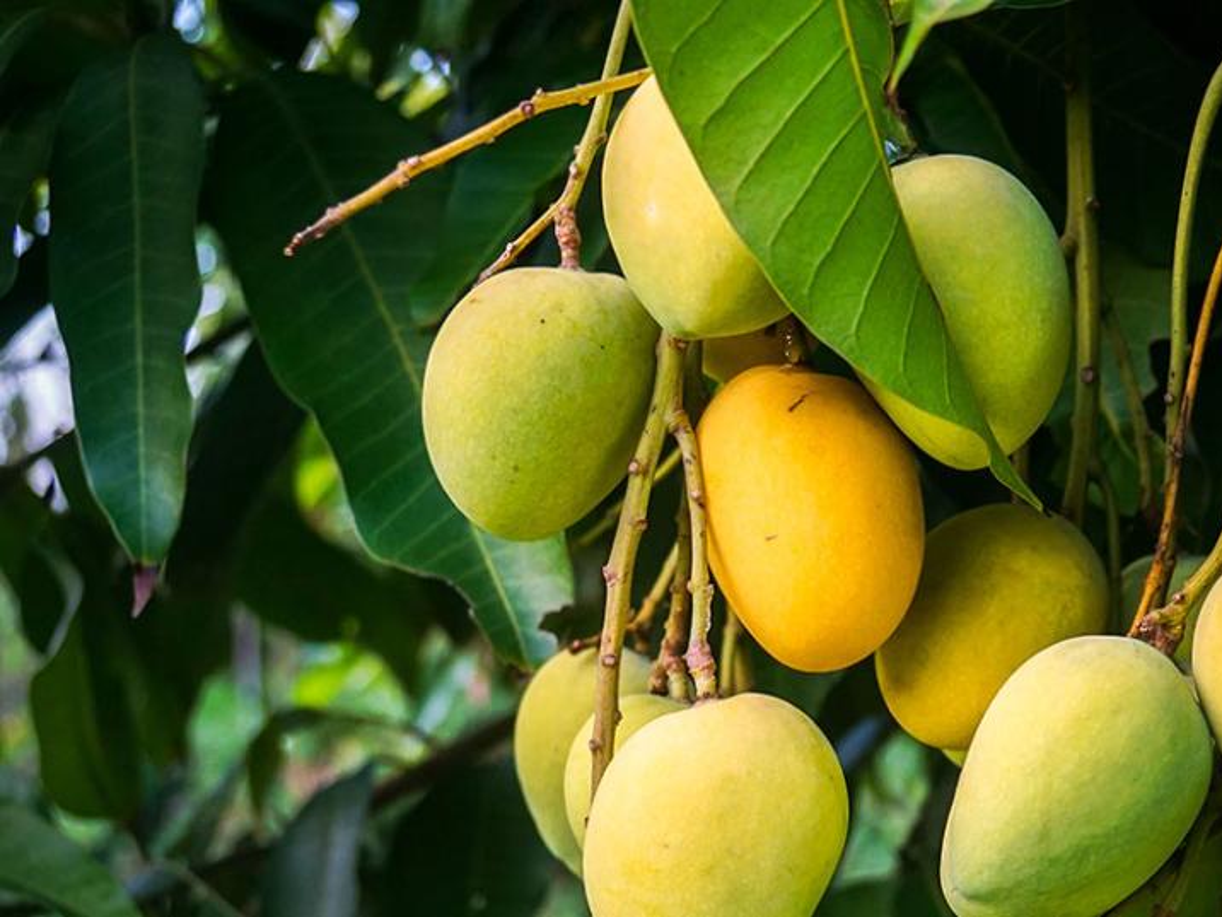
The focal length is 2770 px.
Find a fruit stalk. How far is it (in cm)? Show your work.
Position in the image: (628, 552)
Opposite edges: (594, 794), (666, 333)
Size in the image = √((666 - 594)² + (794 - 333)²) = 467 px
Real size ≈ 14.9 cm
Depth = focal length × real size / size in the image = 2770 × 14.9 / 467 = 88.4 cm
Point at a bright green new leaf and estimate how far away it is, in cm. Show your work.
Position in the image: (128, 282)
Opposite edges: (128, 52), (133, 559)
Size in the image = √((133 - 128)² + (559 - 52)²) = 507 px
Real size ≈ 21.2 cm
Depth = focal length × real size / size in the image = 2770 × 21.2 / 507 = 115.8 cm
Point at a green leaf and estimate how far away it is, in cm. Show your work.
Position in the image: (360, 335)
Opposite edges: (258, 84), (504, 658)
Size in the image = √((504 - 258)² + (658 - 84)²) = 624 px
Real size ≈ 26.0 cm
Depth = focal length × real size / size in the image = 2770 × 26.0 / 624 = 115.4 cm
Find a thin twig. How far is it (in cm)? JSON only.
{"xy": [1183, 429], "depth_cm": 89.3}
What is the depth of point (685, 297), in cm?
85.4
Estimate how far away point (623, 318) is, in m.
0.91
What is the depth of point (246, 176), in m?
1.25
